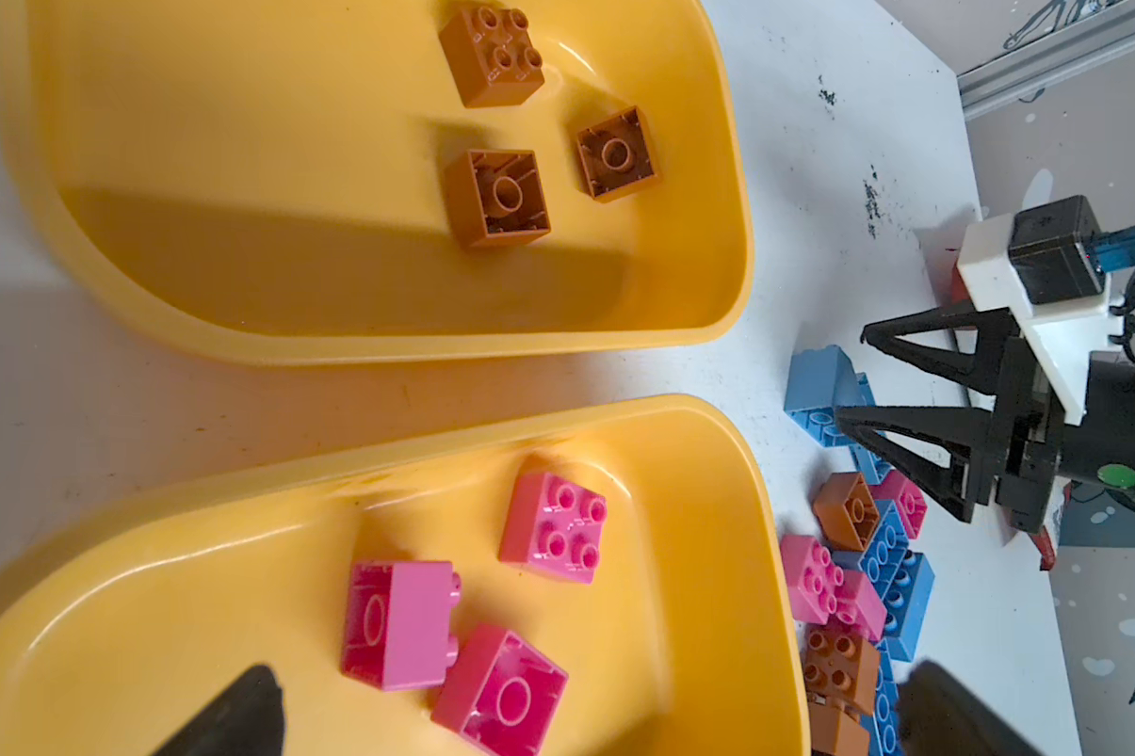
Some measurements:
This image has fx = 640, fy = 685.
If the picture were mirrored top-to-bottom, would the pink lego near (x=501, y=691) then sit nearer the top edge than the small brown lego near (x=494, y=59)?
yes

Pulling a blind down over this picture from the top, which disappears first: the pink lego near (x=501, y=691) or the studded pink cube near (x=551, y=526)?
the studded pink cube

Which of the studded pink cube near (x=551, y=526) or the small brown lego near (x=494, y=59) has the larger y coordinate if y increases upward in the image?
the small brown lego

